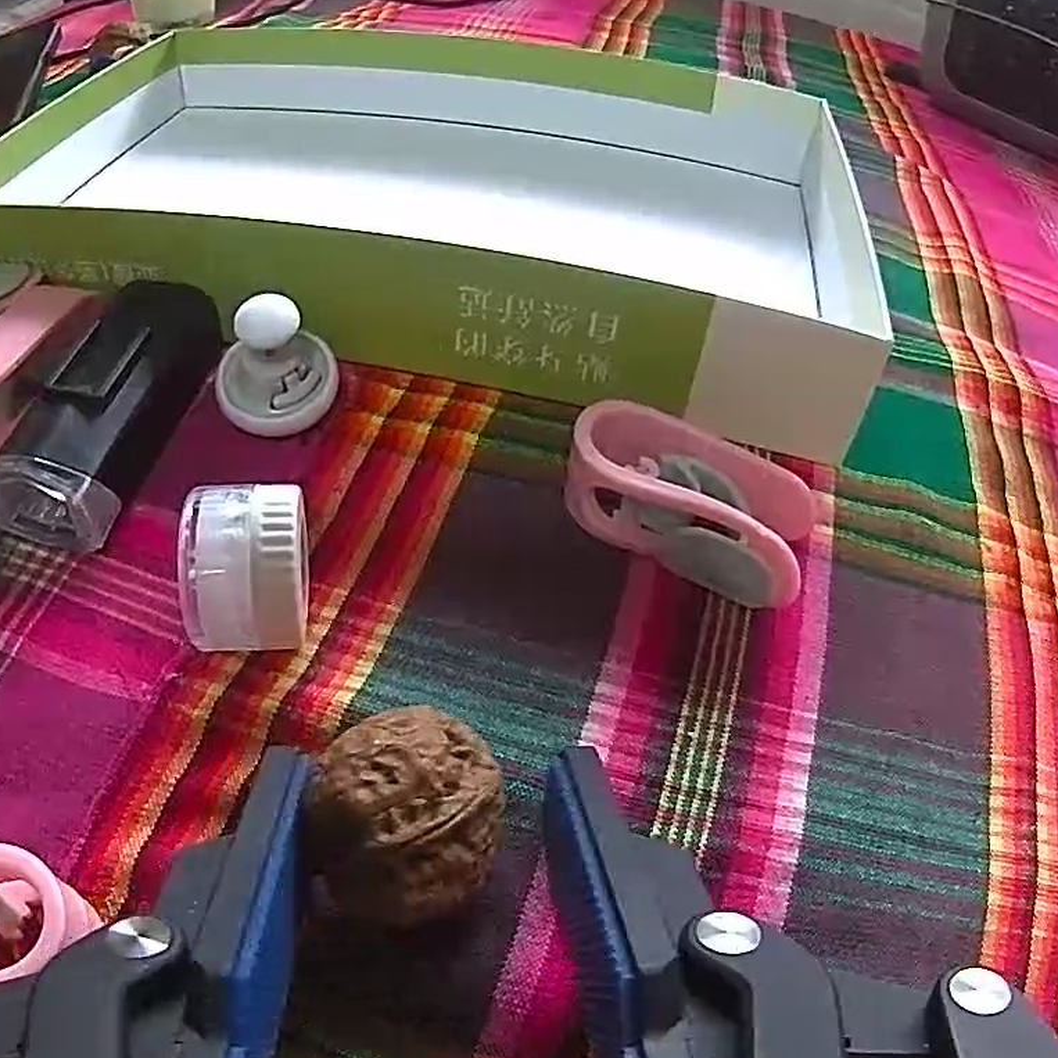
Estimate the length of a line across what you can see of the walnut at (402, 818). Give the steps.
True size ≈ 3.0 cm
Opposite edges: (402, 707), (402, 925)
Size in the image = 925 - 707 = 218 px
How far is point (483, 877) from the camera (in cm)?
11.0
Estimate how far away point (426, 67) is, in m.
0.262
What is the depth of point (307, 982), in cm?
10.9
